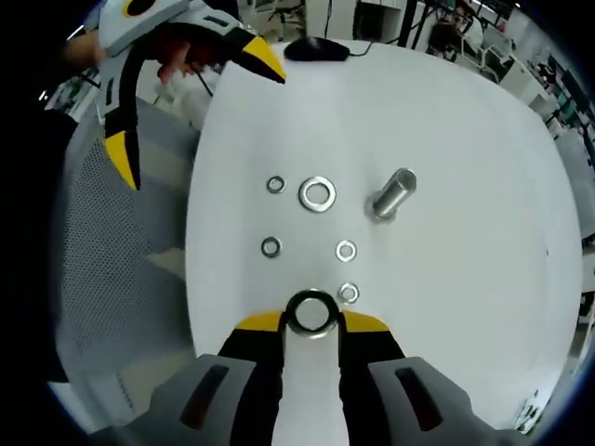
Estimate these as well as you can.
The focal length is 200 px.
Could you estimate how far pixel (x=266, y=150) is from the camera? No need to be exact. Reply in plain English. Pixel (x=266, y=150) sits 21 centimetres from the camera.
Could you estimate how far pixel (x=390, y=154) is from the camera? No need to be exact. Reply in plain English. Pixel (x=390, y=154) sits 20 centimetres from the camera.
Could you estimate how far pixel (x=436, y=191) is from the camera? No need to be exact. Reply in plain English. Pixel (x=436, y=191) sits 18 centimetres from the camera.
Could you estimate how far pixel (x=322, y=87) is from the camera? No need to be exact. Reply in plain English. Pixel (x=322, y=87) sits 23 centimetres from the camera.
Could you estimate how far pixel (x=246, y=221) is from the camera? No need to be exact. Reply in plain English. Pixel (x=246, y=221) sits 19 centimetres from the camera.
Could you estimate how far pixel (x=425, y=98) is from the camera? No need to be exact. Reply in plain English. Pixel (x=425, y=98) sits 22 centimetres from the camera.
